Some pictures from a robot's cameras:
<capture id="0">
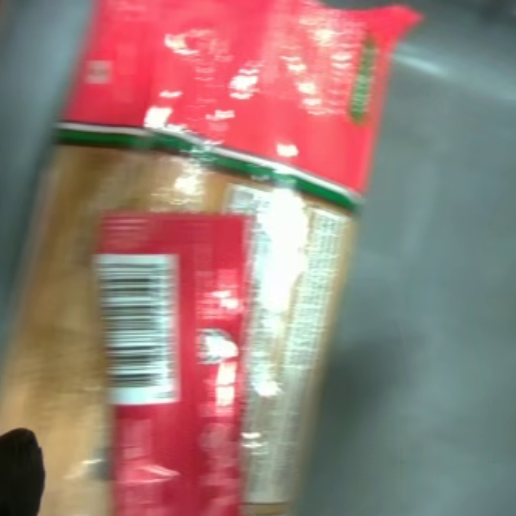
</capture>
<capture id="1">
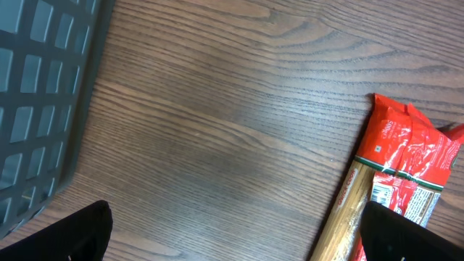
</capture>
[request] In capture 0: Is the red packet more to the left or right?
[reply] left
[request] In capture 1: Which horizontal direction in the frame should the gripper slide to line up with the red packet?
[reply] right
